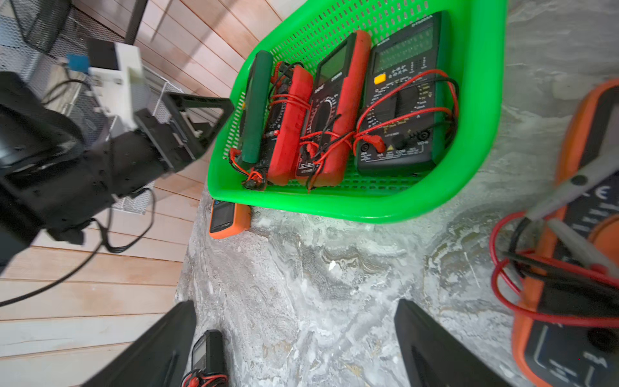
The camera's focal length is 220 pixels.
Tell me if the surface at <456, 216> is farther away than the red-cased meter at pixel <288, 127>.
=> no
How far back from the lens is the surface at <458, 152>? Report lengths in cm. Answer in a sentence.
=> In this image, the depth of the surface at <458, 152> is roughly 12.4 centimetres.
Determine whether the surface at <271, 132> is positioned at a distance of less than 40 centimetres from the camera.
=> yes
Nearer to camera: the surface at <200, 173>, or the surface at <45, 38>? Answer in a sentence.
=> Between the surface at <200, 173> and the surface at <45, 38>, the one that comes first in depth is the surface at <45, 38>.
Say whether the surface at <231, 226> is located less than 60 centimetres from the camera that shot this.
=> yes
